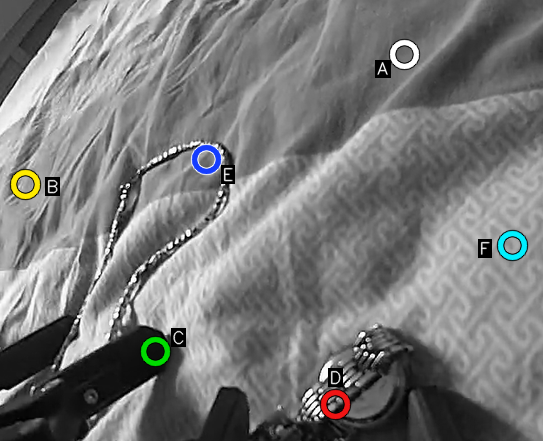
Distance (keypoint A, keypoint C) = 13.3 cm
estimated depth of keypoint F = 10.7 cm
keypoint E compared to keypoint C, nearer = keypoint C
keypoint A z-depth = 16.9 cm
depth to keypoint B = 40.0 cm
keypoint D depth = 10.9 cm
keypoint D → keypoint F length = 5.5 cm
